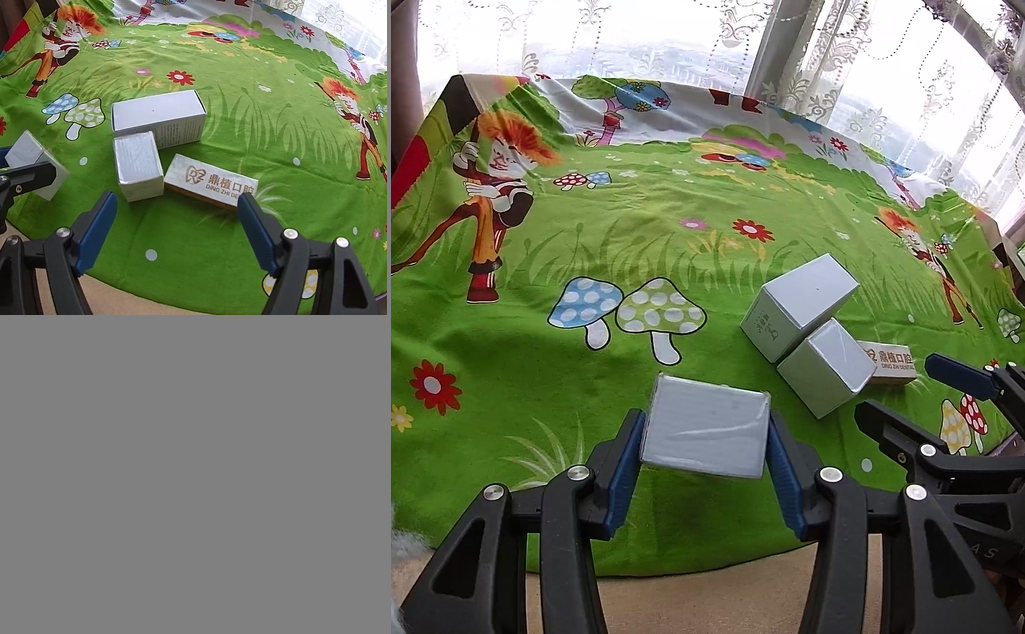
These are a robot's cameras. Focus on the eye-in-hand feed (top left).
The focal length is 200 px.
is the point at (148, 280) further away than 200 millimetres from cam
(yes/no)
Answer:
no
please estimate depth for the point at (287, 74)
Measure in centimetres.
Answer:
approx. 30.5 centimetres
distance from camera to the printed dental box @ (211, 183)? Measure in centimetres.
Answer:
approx. 16.4 centimetres
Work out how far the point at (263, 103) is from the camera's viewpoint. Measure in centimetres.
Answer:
approx. 24.9 centimetres
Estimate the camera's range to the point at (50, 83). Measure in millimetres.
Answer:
approx. 237 millimetres
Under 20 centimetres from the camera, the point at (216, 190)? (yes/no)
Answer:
yes
